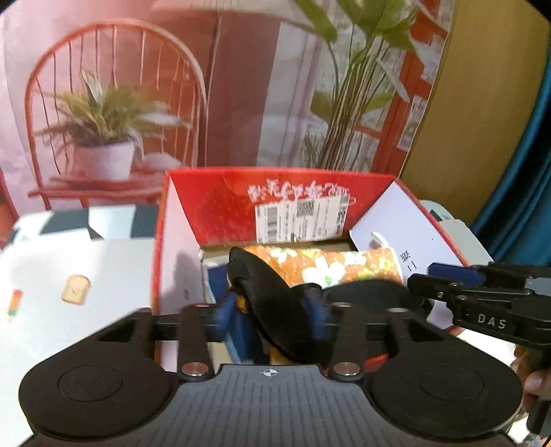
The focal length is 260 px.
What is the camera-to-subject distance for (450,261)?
244mm

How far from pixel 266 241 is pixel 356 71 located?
1.275 feet

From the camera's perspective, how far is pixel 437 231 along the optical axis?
268 millimetres

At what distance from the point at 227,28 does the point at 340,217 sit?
370 millimetres

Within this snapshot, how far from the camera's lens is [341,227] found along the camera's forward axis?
0.376m

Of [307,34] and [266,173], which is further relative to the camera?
[307,34]

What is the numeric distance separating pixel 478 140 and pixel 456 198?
7.36 inches

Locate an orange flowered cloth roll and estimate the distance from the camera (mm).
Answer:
[344, 264], 291 mm

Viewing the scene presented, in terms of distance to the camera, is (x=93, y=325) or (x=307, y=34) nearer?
(x=93, y=325)

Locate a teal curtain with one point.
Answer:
(517,171)

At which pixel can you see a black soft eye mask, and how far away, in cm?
(275, 303), 14.9 cm

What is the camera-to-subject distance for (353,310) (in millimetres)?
97

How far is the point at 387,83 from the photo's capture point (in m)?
0.451

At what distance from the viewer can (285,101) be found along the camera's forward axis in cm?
46.1

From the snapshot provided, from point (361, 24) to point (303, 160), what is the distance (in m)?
0.335

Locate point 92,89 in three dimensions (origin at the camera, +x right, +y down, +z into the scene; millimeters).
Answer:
(-331, -264, 335)

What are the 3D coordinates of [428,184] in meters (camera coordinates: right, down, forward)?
(0.443, -0.134, 0.622)

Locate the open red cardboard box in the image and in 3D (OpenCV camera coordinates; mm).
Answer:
[220, 209], at (-61, -27, 308)

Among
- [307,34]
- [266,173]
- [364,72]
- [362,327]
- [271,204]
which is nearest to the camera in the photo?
[362,327]

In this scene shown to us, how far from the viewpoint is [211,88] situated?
41.1cm

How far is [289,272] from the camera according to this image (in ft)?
0.898
